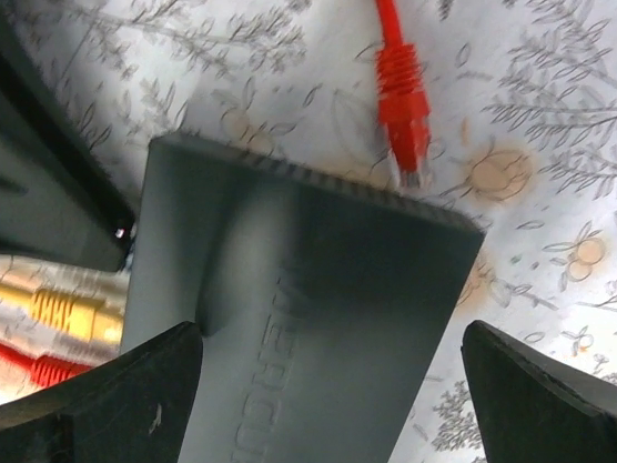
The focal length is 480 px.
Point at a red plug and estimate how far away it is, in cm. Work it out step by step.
Location: (403, 99)
Endpoints: (380, 95), (424, 93)
Apparent size = sqrt((424 - 380)^2 + (95 - 93)^2) = 44 px
Physical size ≈ 1.3 cm
Distance from the camera = focal length * physical size / apparent size = 480 * 1.3 / 44 = 14.2 cm
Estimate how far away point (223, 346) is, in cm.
15.5
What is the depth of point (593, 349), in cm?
18.3
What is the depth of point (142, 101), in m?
0.151
